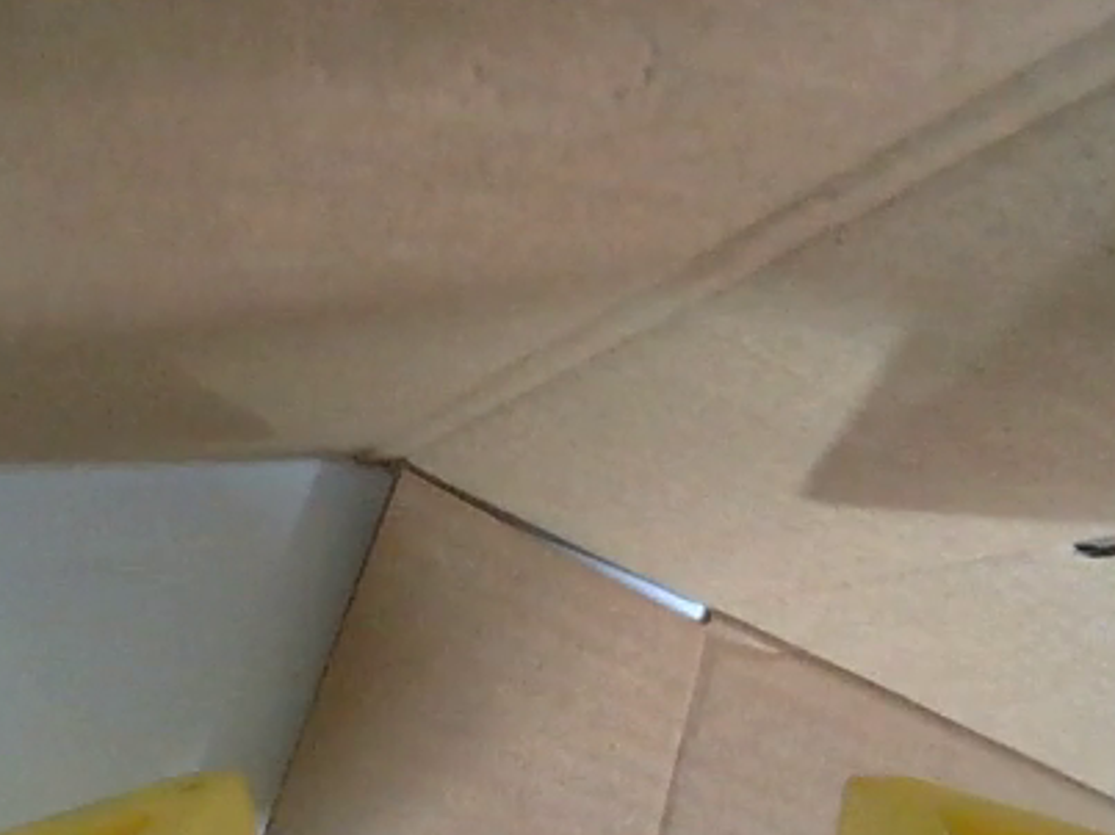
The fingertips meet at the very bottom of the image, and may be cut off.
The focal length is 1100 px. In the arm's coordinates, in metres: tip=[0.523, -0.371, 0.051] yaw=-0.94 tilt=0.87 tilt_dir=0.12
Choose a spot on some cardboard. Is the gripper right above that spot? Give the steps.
Cardboard: at (551, 761)
Spot straight below the gripper: (372, 802)
Gap right in the image ≈ 0.024 m
Gap up in the image ≈ 0.005 m
Image right, in the arm's axes = (cos(yaw), sin(yaw)) = (cos(-0.94), sin(-0.94)) = (0.590, -0.808)
Image up, in the arm's axes = (-sin(yaw), cos(yaw)) = (0.808, 0.590)
Move = gap right × image right + gap up × image up = 0.024 × (0.590, -0.808) + 0.005 × (0.808, 0.590) = (0.018, -0.016) m
New position = tip + move = (0.523, -0.371) + (0.018, -0.016) = (0.541, -0.387) m
Length of the move = √(0.018² + (-0.016)²) = 0.024 m
Lined up (within 0.02 m)? 0.024 ≥ 0.02, so no
